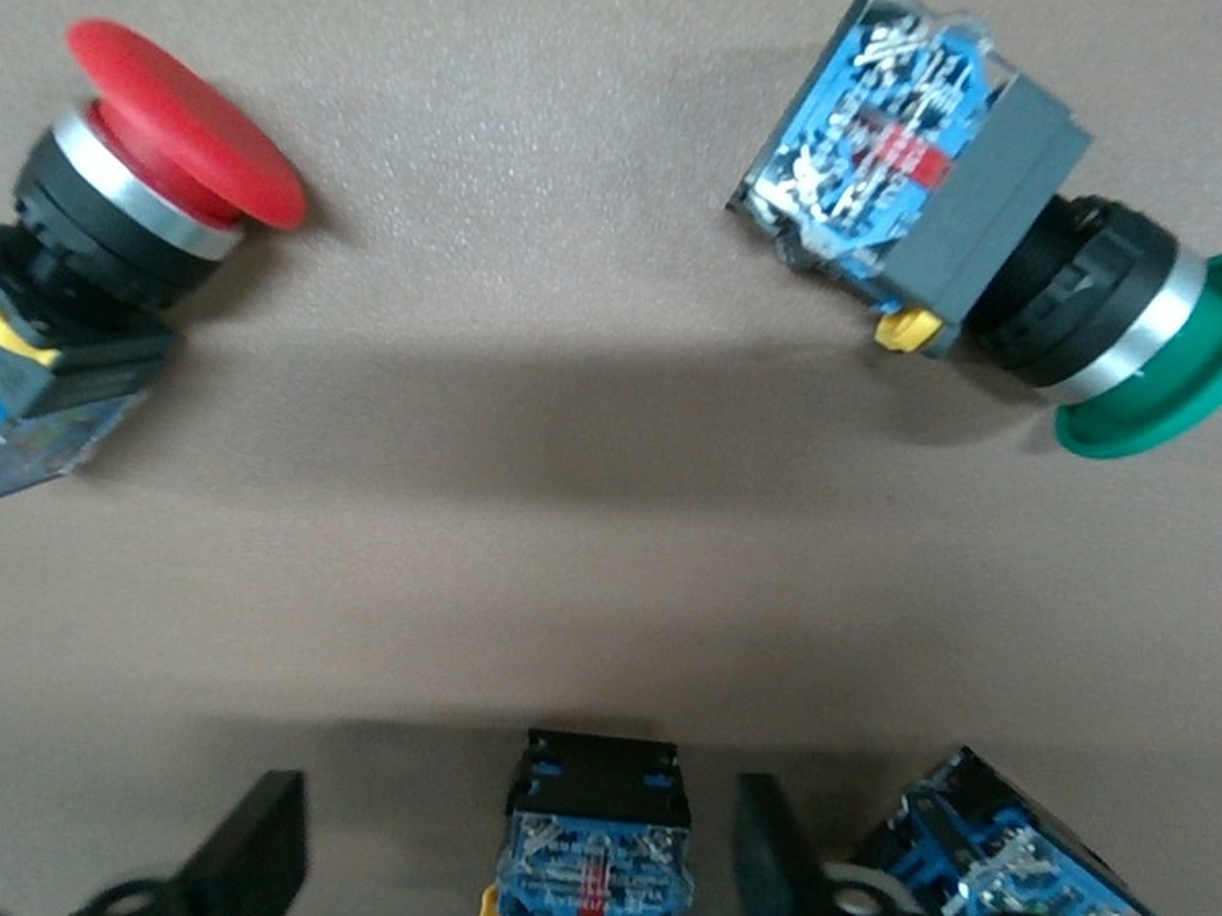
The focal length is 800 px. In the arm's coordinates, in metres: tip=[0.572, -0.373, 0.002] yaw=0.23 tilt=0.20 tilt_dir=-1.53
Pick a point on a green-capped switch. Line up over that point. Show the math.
Green-capped switch: pixel (1027, 241)
Going straight down, the gripper lands at: (521, 796)
Offset right in the picture ≈ 0.083 m
Offset up in the picture ≈ 0.108 m
Picture right, in the arm's axes = (cos(yaw), sin(yaw)) = (cos(0.23), sin(0.23)) = (0.974, 0.228)
Picture up, in the arm's axes = (-sin(yaw), cos(yaw)) = (-0.228, 0.974)
Move = offset right · picture right + offset up · picture up = 0.083 · (0.974, 0.228) + 0.108 · (-0.228, 0.974) = (0.056, 0.124) m
Target = tip + move = (0.572, -0.373) + (0.056, 0.124) = (0.628, -0.249) m
Length of the move = √(0.056² + 0.124²) = 0.136 m
Lined up before moving (within 0.02 m)? 0.136 ≥ 0.02, so no
